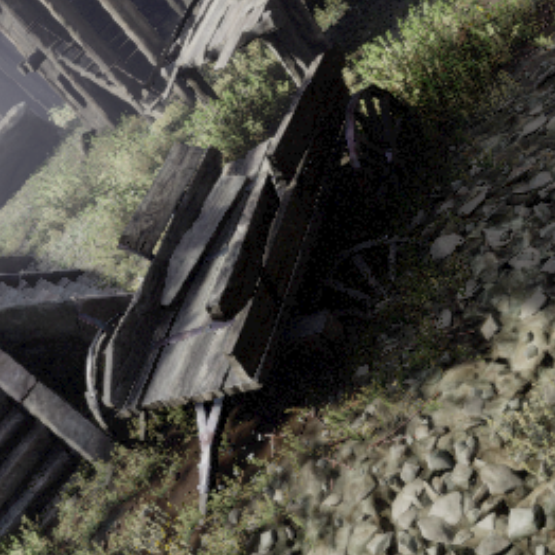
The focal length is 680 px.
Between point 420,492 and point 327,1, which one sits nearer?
point 420,492

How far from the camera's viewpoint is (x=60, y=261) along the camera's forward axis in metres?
12.6

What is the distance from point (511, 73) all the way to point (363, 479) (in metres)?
3.83

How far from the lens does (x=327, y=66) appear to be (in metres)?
5.68

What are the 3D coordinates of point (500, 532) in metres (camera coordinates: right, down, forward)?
(1.01, 1.18, 3.05)

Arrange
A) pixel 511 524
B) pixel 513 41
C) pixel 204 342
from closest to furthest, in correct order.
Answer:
1. pixel 511 524
2. pixel 204 342
3. pixel 513 41

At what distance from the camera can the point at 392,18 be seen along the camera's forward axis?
9125mm

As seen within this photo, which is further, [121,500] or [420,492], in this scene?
[121,500]

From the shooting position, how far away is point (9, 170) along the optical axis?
2573 cm

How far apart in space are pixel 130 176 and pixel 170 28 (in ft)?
18.0

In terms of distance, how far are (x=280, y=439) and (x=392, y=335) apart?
1030 mm

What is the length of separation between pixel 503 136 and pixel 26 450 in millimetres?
4951

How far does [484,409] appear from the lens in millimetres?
3643

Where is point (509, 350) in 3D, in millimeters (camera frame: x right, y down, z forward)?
(1257, 433, 3839)

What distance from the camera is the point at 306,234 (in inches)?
201

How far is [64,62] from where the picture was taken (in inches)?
643

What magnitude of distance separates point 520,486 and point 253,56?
10521mm

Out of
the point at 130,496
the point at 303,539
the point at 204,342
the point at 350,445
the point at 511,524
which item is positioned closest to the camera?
the point at 511,524

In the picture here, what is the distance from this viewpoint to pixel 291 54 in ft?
28.3

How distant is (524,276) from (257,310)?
5.25ft

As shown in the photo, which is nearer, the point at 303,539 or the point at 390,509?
the point at 390,509

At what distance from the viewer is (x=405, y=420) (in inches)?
156

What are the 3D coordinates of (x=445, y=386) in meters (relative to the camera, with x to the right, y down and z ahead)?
(0.95, 0.65, 3.95)
